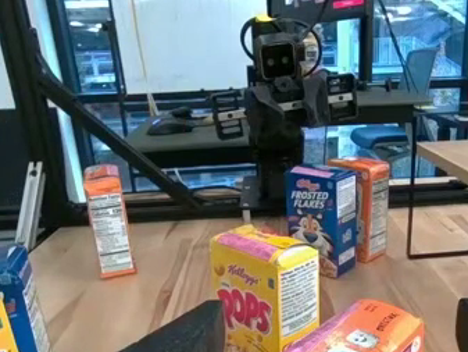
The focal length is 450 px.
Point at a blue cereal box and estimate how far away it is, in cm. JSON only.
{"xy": [320, 185], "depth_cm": 49.9}
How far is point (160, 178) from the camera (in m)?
0.72
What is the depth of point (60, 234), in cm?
70.3
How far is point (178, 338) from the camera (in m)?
0.08
